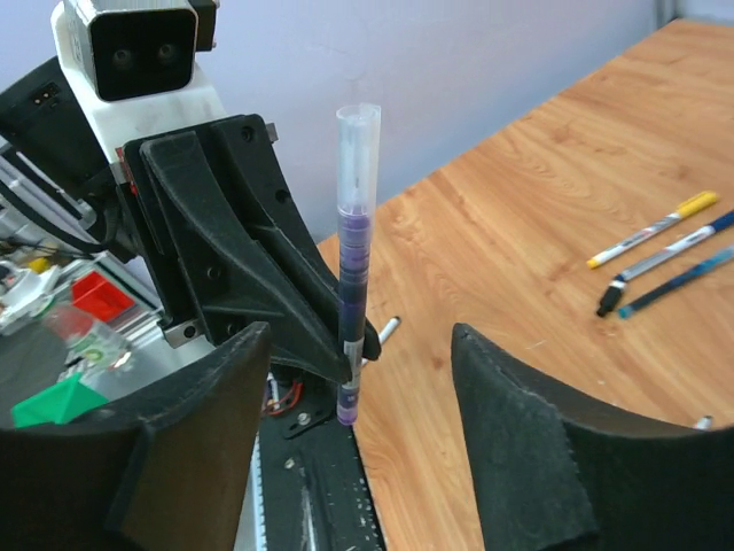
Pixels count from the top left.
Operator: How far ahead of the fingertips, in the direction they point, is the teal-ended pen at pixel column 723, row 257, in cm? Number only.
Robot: 19.4
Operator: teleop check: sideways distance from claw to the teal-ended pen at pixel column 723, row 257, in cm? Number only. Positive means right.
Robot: 34.0
